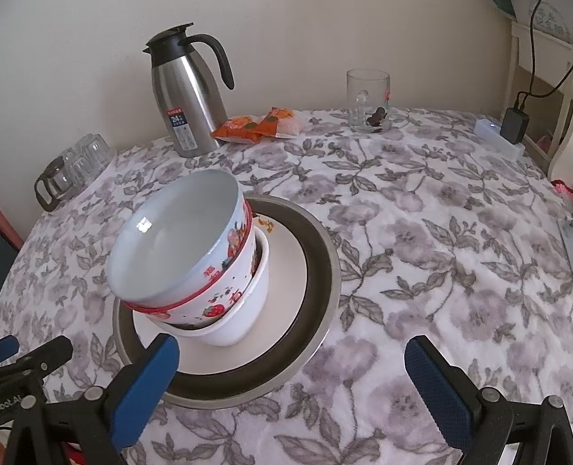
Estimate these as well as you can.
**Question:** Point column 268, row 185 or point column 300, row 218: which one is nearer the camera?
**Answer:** Point column 300, row 218.

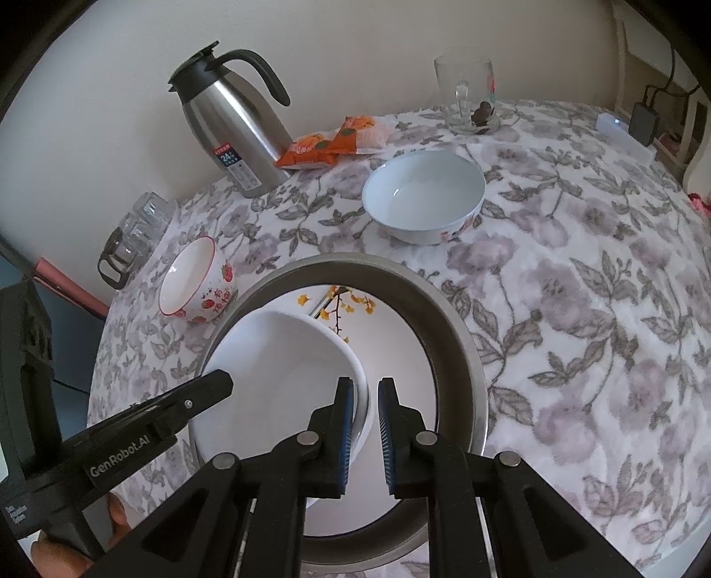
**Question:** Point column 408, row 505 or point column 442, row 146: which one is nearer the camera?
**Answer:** Point column 408, row 505.

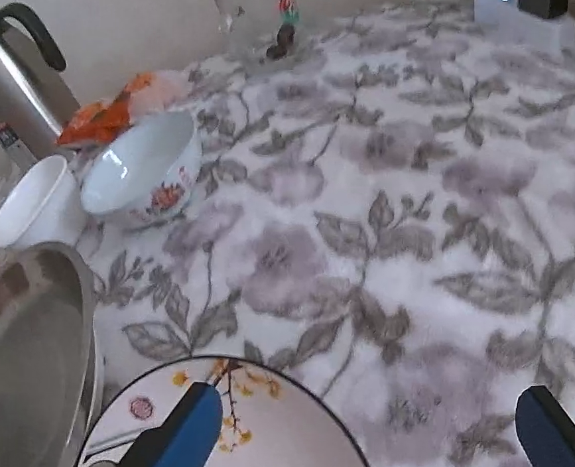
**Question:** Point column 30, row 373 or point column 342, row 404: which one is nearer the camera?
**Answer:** Point column 342, row 404.

